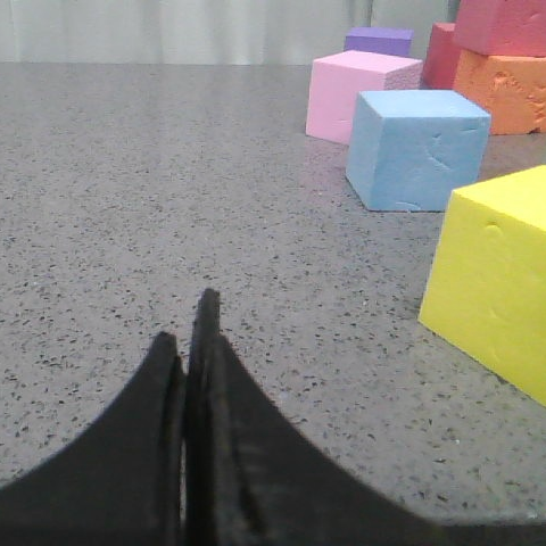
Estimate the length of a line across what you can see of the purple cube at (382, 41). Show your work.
Real size ~ 6.0 cm
Edges: (346, 39), (411, 43)
Size in the image = sqrt((411 - 346)**2 + (43 - 39)**2) = 65 px
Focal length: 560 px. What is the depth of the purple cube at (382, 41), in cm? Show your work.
Distance = focal length * real size / size in the image = 560 * 6.0 / 65 = 51.7 cm
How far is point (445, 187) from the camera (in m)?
0.331
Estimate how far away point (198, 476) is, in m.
0.094
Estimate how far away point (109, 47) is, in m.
0.715
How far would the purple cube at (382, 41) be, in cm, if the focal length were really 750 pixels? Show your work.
Distance = focal length * real size / size in the image = 750 * 6.0 / 65 = 69.2 cm
